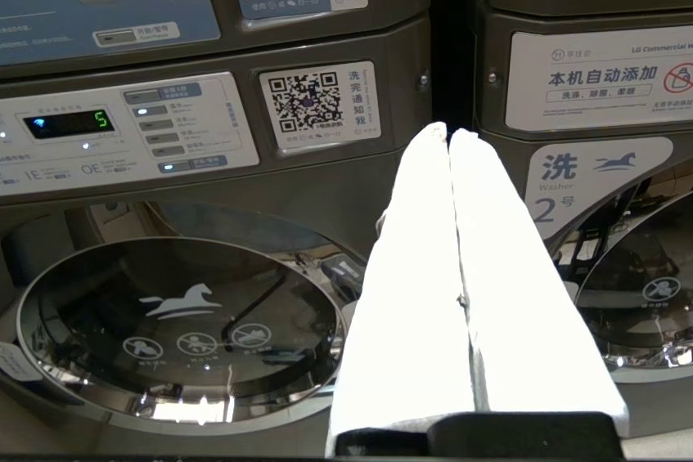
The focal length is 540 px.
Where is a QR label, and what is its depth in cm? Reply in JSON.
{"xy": [320, 99], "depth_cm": 49.6}
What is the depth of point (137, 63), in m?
0.442
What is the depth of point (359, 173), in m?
0.568
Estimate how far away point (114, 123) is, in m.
0.472
